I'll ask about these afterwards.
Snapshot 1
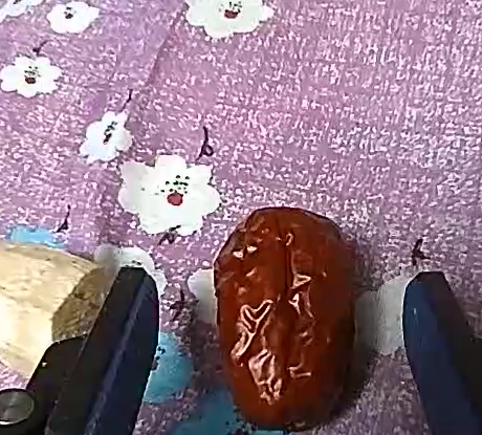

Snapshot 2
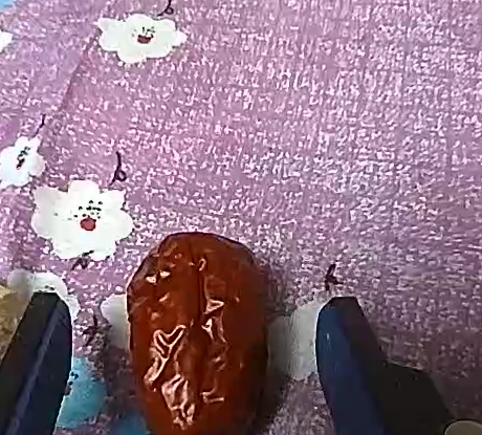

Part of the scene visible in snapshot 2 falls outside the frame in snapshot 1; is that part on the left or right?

right

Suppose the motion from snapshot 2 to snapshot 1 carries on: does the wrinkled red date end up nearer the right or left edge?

right

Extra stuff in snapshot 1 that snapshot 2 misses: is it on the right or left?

left

